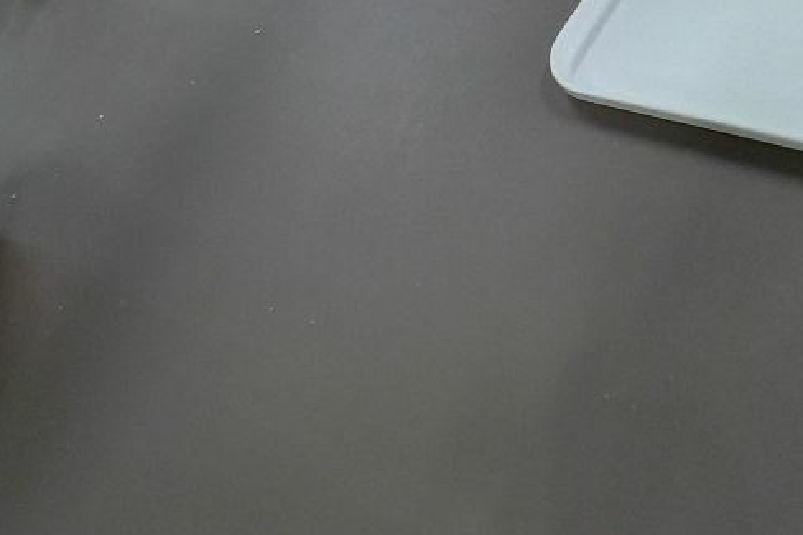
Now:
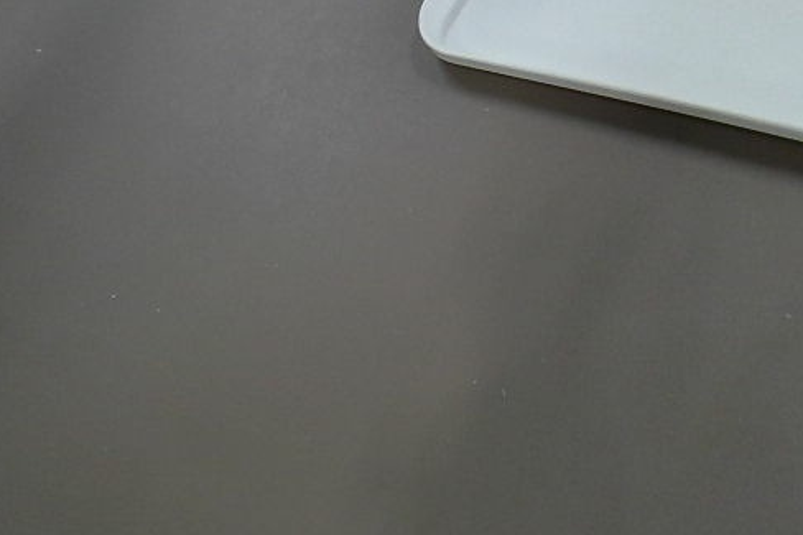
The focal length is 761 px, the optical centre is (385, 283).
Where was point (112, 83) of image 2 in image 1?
[262, 113]
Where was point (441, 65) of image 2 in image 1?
[570, 101]
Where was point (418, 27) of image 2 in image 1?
[549, 64]
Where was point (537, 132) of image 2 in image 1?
[663, 166]
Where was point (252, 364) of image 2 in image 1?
[400, 372]
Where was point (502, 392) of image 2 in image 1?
[633, 405]
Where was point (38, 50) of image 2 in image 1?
[192, 82]
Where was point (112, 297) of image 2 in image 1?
[270, 308]
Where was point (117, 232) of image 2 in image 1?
[272, 250]
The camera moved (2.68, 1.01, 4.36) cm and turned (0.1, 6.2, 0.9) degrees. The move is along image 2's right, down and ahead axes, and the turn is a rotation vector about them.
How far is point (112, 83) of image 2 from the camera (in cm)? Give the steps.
Same point in image 1: (262, 113)
Lens distortion: small
With the camera's turn undone = (262, 113) rotated by (-0.1, -6.2, -0.9) degrees = (173, 113)
Shift in x = 173 - 112 = 61 px
Pixels from centre = 173 - 385 = -212 px
Depth = (focal length * move right - pixels from centre * move ahead) / shift = (761 * 2.68 - (-212) * 4.36) / 61 = (2039.48 - (-924.32)) / 61 = 2963.8 / 61 = 48.6 cm
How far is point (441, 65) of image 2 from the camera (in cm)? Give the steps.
Same point in image 1: (570, 101)
Lens distortion: small
With the camera's turn undone = (570, 101) rotated by (-0.1, -6.2, -0.9) degrees = (482, 104)
Shift in x = 482 - 441 = 41 px
Pixels from centre = 482 - 385 = 97 px
Depth = (focal length * move right - pixels from centre * move ahead) / shift = (761 * 2.68 - 97 * 4.36) / 41 = (2039.48 - 422.92) / 41 = 1616.56 / 41 = 39.4 cm
